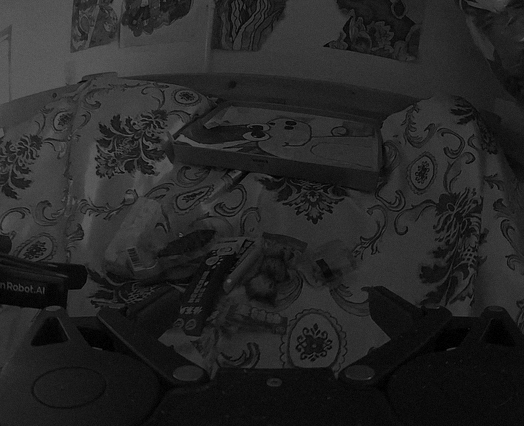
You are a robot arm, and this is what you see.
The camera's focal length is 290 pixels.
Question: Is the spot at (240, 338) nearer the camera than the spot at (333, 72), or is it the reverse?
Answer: Going with the spot at (240, 338).

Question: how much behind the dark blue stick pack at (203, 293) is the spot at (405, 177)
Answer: The spot at (405, 177) is farther by 13.1cm.

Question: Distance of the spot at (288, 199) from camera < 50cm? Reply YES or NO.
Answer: YES.

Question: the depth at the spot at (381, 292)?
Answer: I'd say 11.1cm.

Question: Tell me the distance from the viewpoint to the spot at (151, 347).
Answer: 6.4cm from the camera.

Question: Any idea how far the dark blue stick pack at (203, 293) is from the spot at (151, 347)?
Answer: approx 22.2cm

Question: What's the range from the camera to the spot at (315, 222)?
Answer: Approximately 38.8cm.

